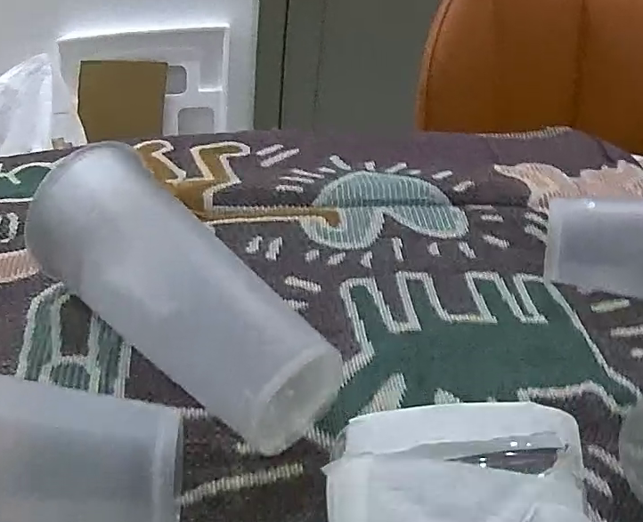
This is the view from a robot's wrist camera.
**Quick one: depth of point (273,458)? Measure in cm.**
28.2

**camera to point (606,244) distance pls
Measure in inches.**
14.5

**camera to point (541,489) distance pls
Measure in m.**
0.115

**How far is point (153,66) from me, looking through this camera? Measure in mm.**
1616

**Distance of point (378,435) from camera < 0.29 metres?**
Yep

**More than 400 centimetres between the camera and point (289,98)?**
Nope

